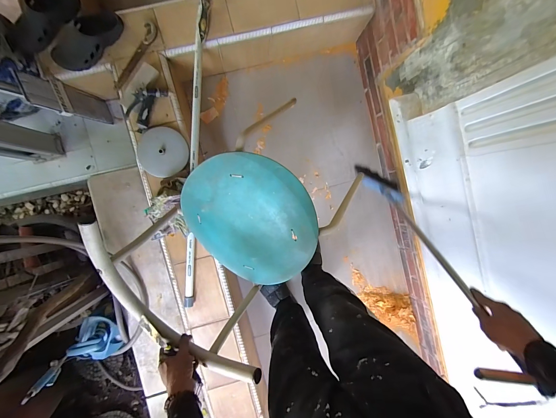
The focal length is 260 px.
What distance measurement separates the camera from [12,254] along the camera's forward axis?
799 millimetres

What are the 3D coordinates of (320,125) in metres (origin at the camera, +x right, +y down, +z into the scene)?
(0.189, -0.375, 1.176)

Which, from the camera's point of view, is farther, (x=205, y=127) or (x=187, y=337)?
(x=205, y=127)

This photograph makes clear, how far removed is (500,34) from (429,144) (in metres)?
0.30

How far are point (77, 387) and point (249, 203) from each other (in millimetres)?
1575

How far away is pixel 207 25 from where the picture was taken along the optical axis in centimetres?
89.7

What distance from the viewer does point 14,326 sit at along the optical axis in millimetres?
670

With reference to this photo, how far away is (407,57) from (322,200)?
1.990 ft

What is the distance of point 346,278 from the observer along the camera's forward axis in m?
1.21

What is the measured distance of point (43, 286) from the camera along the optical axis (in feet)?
2.82

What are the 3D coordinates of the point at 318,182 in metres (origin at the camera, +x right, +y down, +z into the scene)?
(0.181, -0.118, 1.187)

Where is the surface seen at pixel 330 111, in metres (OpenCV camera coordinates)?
(0.235, -0.435, 1.174)

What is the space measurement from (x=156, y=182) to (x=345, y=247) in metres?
0.83

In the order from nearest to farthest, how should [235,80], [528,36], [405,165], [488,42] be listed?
1. [528,36]
2. [488,42]
3. [405,165]
4. [235,80]

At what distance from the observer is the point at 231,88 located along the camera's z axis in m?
1.12

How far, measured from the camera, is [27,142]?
93.9cm

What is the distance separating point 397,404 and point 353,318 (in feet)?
0.75

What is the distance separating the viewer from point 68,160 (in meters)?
1.11

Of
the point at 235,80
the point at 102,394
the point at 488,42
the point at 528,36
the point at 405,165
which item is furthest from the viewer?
the point at 102,394

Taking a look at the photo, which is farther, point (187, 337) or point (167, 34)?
point (167, 34)

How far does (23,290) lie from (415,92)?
1397 millimetres

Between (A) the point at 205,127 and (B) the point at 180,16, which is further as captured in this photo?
(A) the point at 205,127

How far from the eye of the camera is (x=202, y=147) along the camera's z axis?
112.9cm
